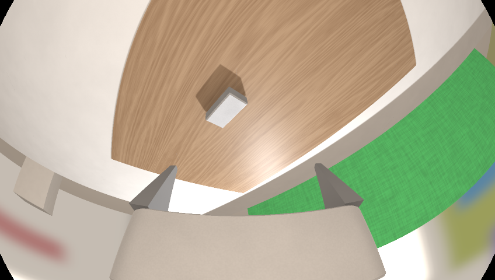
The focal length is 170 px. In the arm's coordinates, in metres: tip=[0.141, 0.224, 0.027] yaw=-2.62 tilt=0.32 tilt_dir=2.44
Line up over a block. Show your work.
Block: at (226, 107)
Where the gripper would land: (234, 88)
Error right in the image ≈ -0.011 m
Error up in the image ≈ -0.015 m
Image right, in the arm's axes = (cos(yaw), sin(yaw)) = (cos(-2.62), sin(-2.62)) = (-0.867, -0.498)
Image up, in the arm's axes = (-sin(yaw), cos(yaw)) = (0.498, -0.867)
Move = error right × image right + error up × image up = -0.011 × (-0.867, -0.498) + (-0.015) × (0.498, -0.867) = (0.002, 0.018) m
Target = tip + move = (0.141, 0.224) + (0.002, 0.018) = (0.143, 0.242) m
Length of the move = √(0.002² + 0.018²) = 0.018 m
Lined up before the move (within 0.02 m)? 0.018 < 0.02, so yes
